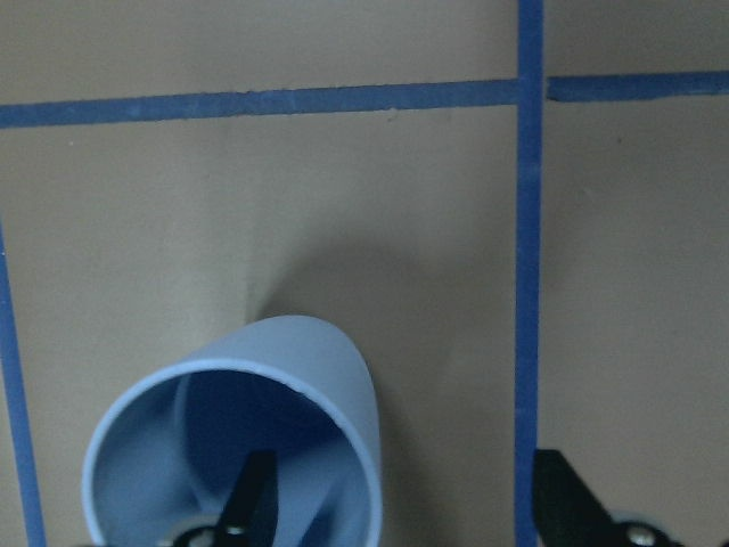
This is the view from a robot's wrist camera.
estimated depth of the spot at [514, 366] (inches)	9.0
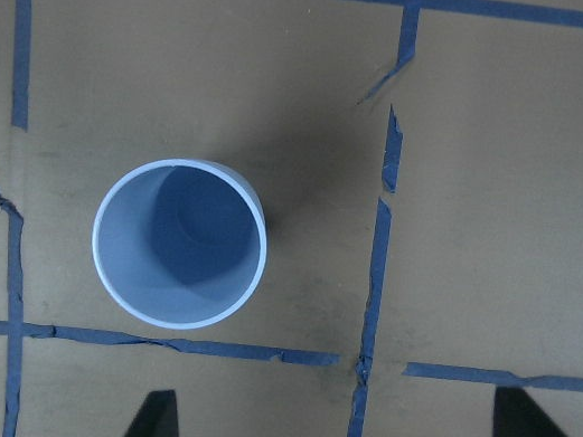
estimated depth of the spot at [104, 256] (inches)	9.5
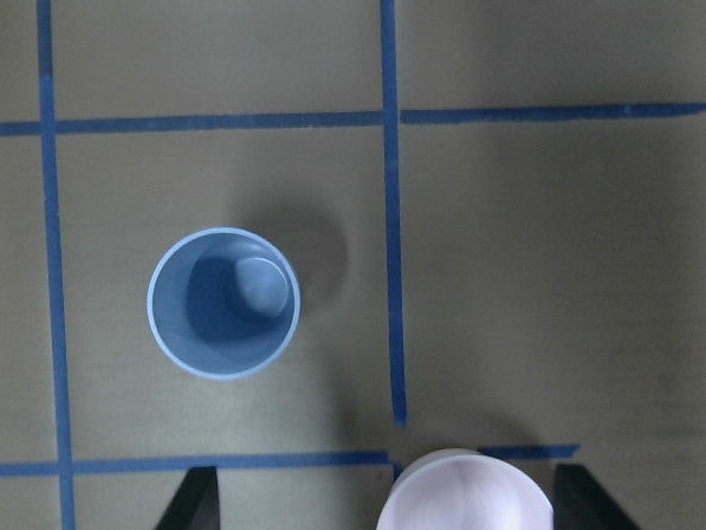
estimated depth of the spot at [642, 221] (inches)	15.2
